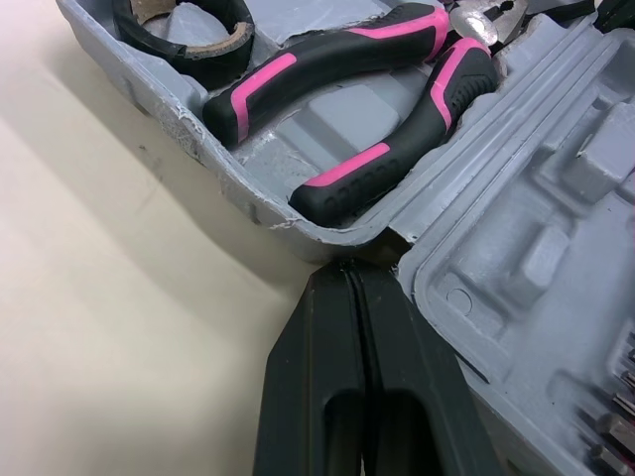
Looking at point (274, 132) and point (309, 213), the camera sits closer to point (309, 213).
The camera is separated from point (383, 320) by 6.8 cm.
The estimated depth of point (450, 302) from the camera is 9.8 cm.
The distance from the camera to point (569, 359) is 9.7 cm.
From the lens, point (181, 300) is about 9.7 cm away.
The real-world distance between point (383, 320) and point (309, 213) is approximately 3.7 cm.
In this image, the depth of point (349, 321) is roughly 6.8 cm.
A string stretched from point (569, 359) to point (450, 302) would measure 3.3 cm.
